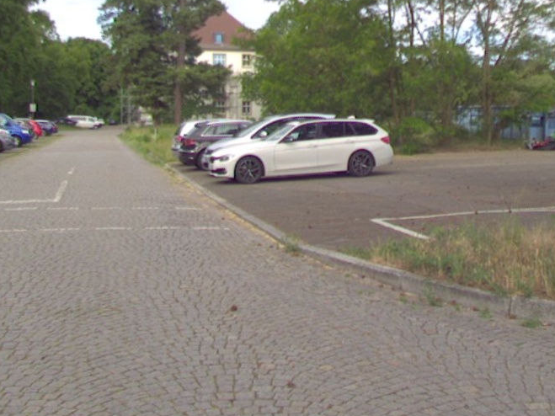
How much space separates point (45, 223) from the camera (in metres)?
12.2

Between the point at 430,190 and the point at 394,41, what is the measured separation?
13.3 meters

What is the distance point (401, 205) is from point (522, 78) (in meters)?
19.3

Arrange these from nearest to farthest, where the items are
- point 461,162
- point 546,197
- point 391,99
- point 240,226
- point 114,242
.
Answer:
point 114,242 → point 240,226 → point 546,197 → point 461,162 → point 391,99

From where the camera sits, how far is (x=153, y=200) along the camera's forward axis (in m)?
16.2

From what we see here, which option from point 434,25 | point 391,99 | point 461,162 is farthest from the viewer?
point 391,99

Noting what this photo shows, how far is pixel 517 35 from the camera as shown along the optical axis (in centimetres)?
3198

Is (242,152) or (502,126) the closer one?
(242,152)

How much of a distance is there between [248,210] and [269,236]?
3032 mm

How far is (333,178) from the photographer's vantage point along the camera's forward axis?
66.7 feet

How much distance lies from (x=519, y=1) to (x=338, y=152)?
16152 mm

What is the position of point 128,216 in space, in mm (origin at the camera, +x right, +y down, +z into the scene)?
(-2267, 120, 13105)

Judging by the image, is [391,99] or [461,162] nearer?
[461,162]

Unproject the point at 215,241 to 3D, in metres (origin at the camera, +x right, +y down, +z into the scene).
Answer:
(-0.75, 0.39, 10.53)

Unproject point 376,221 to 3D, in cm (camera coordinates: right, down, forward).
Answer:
(141, 18, 1186)

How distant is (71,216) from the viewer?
13143 millimetres

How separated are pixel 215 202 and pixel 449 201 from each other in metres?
4.69

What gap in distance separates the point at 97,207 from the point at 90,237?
12.9 feet

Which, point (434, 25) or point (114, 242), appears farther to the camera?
point (434, 25)

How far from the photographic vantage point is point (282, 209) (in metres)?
14.0

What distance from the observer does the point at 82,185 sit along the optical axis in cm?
1932

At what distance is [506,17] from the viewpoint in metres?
31.0

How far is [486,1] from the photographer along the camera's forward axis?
31.5 metres
